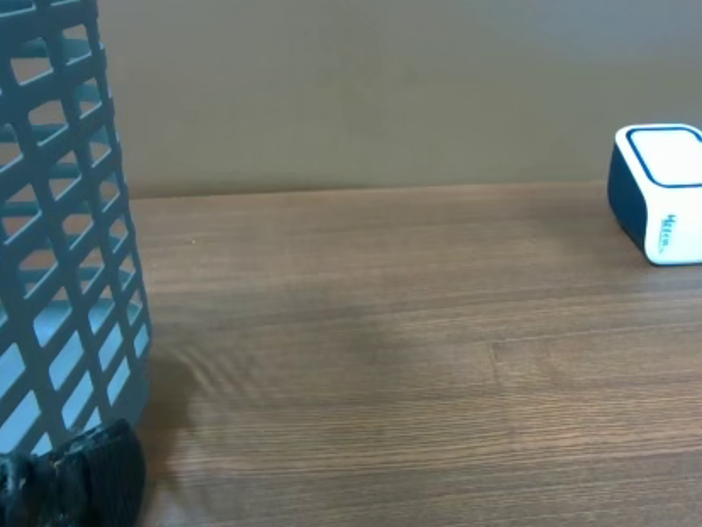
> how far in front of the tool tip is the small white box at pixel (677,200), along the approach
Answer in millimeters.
About 351 mm along the axis.
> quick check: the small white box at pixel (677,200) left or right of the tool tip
It's right for the small white box at pixel (677,200).
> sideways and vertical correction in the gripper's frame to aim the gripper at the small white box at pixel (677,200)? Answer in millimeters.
To line the gripper up with the small white box at pixel (677,200) in its own frame, it should move 201 mm to the right and 86 mm down.
